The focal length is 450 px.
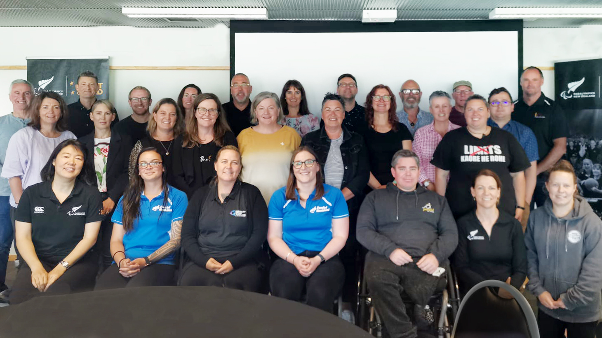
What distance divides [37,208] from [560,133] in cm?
413

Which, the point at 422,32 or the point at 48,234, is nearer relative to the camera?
the point at 48,234

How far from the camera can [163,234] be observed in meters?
2.96

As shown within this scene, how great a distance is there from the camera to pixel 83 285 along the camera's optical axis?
283 cm

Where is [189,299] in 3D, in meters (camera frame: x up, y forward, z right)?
(-0.36, 1.25, -0.31)

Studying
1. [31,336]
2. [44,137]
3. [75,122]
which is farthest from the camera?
[75,122]

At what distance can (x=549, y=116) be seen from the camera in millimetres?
3979

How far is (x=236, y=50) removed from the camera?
4.74m

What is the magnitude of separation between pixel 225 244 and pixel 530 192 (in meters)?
2.47

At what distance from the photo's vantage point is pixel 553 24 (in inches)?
190

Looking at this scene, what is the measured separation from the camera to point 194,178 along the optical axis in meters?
3.31

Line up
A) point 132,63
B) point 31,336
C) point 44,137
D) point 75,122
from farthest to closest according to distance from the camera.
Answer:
point 132,63 → point 75,122 → point 44,137 → point 31,336

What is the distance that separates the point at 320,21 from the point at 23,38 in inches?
133

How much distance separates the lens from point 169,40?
516 cm

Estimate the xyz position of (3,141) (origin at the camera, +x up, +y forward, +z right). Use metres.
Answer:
(0.24, 4.04, -2.66)

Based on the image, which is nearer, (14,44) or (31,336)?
(31,336)

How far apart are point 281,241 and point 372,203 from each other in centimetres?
66

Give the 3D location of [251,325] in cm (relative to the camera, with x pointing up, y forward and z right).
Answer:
(-39, 112, -12)

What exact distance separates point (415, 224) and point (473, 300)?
78.2 inches

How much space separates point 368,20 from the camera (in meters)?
4.41

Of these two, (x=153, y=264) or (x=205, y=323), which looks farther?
(x=153, y=264)

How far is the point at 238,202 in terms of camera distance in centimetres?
295

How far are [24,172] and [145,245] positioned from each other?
1448 mm
